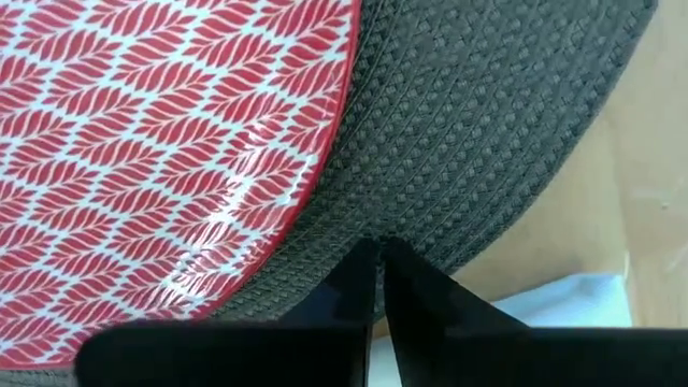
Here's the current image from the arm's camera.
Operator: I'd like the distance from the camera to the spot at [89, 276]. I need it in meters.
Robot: 0.112 metres
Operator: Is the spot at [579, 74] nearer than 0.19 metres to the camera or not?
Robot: yes
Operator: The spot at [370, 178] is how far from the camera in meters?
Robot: 0.104 metres
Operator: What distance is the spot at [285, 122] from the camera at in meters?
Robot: 0.097 metres
